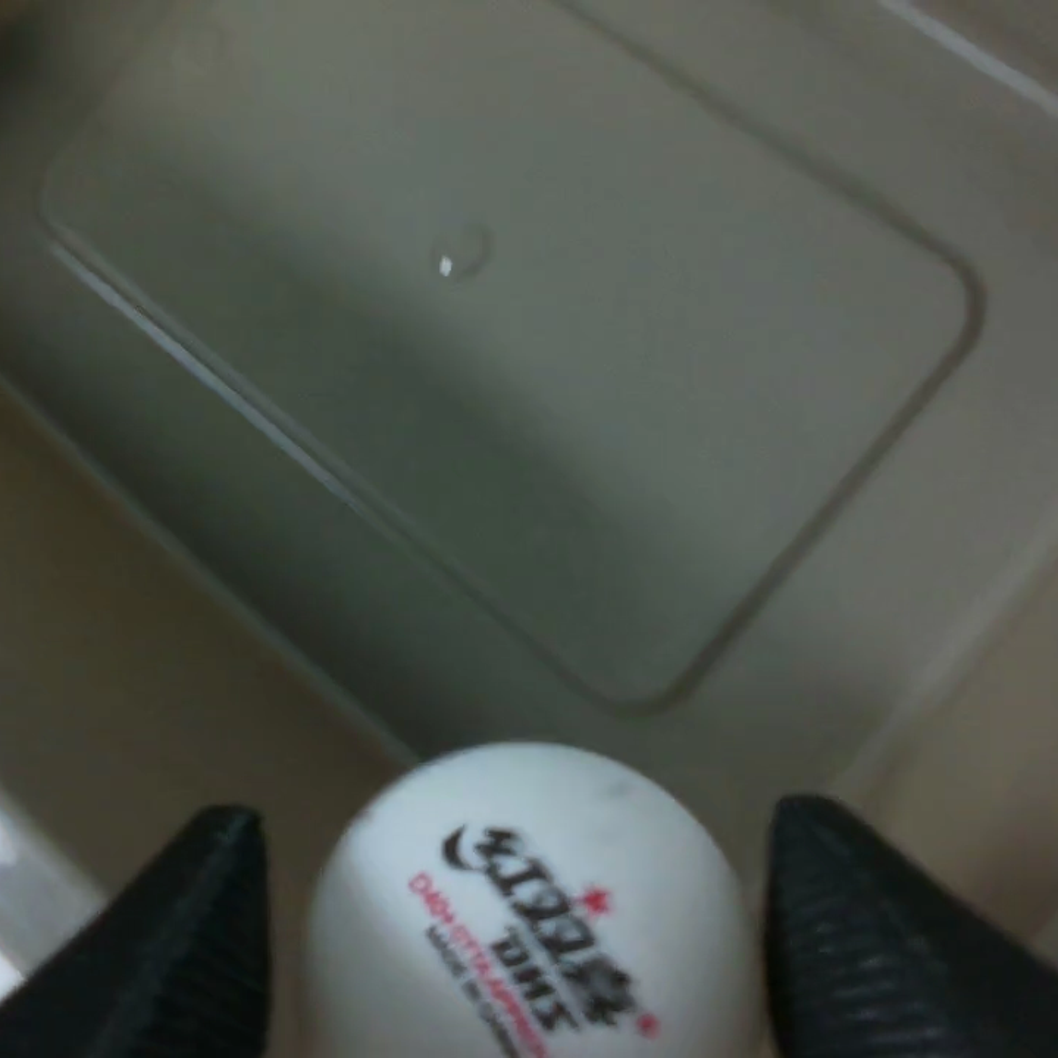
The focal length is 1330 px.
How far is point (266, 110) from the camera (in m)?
0.27
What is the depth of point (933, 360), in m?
0.23
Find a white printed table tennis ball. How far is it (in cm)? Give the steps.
Pixel: (528, 916)
Opposite edges: (313, 901), (742, 901)
Span in pixels = 742 - 313 = 429 px
True span ≈ 3.4 cm
Depth = focal length × true span / span in pixels = 1330 × 3.4 / 429 = 10.5 cm
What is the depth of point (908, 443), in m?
0.23
